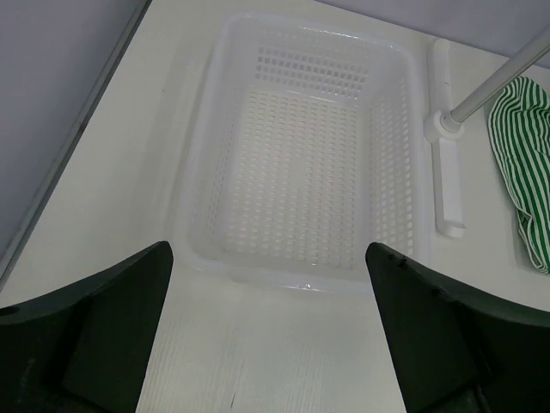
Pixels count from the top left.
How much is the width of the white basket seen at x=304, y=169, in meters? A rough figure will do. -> About 0.26 m.
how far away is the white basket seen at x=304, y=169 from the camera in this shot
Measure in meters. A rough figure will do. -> About 0.48 m.
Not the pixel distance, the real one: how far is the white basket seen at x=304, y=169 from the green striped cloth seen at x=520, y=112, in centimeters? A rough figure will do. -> About 40 cm.
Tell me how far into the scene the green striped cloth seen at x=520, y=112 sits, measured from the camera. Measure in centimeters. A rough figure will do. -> About 56 cm.
